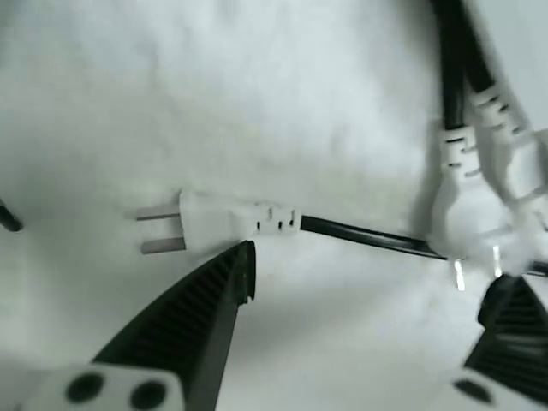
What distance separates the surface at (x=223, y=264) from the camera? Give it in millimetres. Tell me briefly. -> 121 mm or so.
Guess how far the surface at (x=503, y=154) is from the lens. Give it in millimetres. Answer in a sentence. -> The surface at (x=503, y=154) sits about 115 mm away.
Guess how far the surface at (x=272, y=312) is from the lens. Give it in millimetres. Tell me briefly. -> Around 156 mm.
